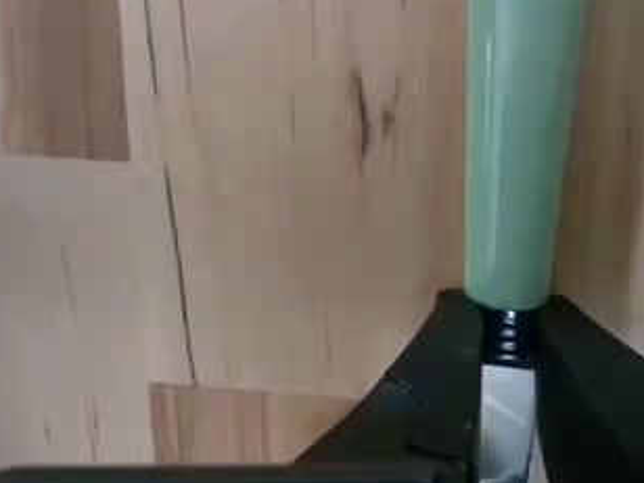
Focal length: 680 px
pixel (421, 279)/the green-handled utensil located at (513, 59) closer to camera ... green-handled utensil located at (513, 59)
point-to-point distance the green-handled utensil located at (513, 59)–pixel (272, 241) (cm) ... 4.4
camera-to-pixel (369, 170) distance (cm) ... 9.5
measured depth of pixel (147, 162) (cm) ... 10.3
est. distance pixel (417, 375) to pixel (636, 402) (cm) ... 2.3
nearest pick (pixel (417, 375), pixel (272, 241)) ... pixel (417, 375)
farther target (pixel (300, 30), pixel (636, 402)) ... pixel (300, 30)
